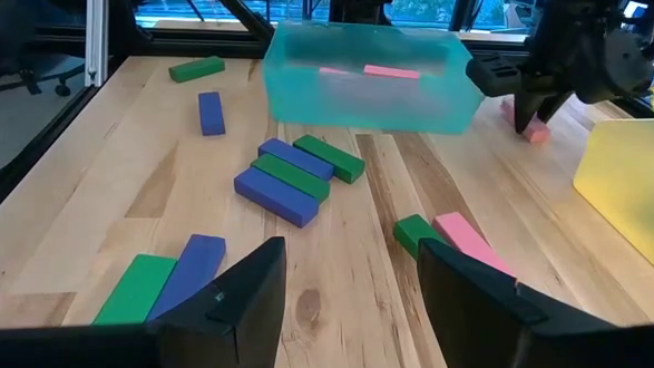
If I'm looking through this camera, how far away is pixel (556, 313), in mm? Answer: Approx. 63 mm
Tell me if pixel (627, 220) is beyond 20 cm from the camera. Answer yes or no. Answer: Yes
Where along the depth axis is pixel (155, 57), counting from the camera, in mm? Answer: Approx. 552 mm
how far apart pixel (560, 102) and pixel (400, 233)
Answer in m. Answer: Approx. 0.282 m
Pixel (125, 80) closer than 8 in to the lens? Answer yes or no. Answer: No
